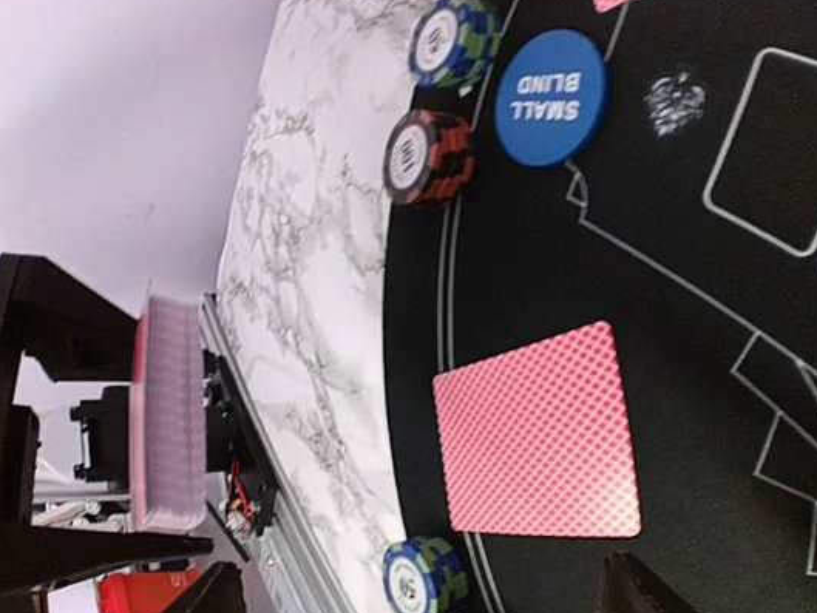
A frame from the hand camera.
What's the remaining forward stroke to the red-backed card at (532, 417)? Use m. About 0.08 m.
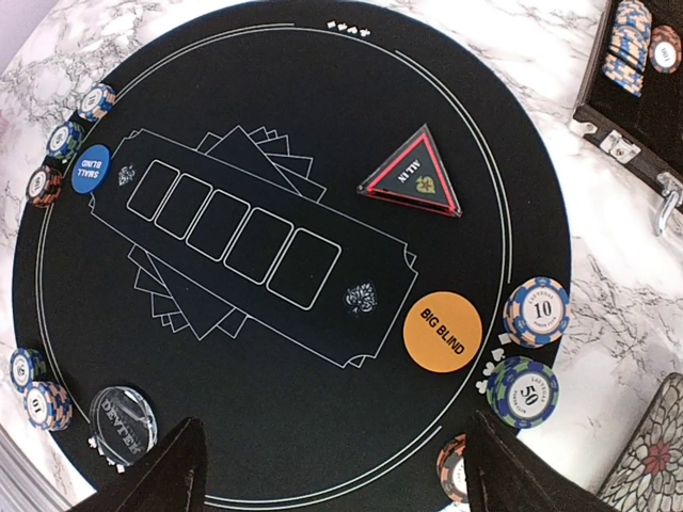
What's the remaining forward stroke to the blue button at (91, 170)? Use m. About 0.22 m.
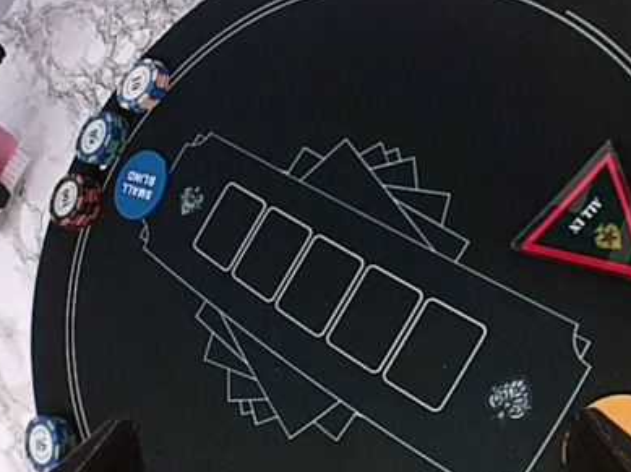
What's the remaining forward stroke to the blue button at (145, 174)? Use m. About 0.26 m.
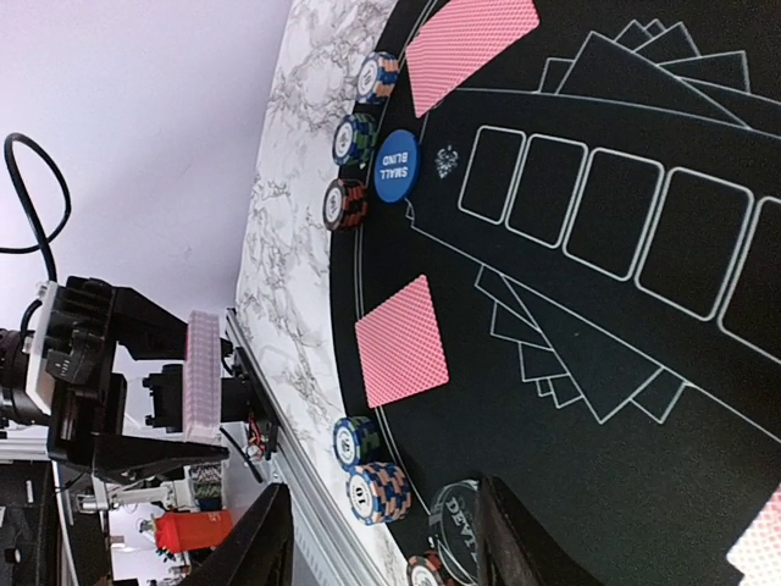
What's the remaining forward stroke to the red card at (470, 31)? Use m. About 0.19 m.
